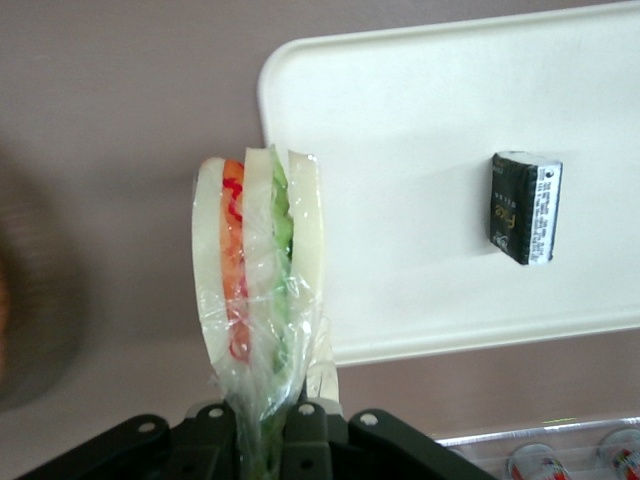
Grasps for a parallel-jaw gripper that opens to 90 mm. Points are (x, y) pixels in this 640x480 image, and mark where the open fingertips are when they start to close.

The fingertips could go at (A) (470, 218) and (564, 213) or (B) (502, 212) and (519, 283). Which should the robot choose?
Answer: A

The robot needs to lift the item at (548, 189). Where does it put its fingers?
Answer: [[475, 206], [560, 212]]

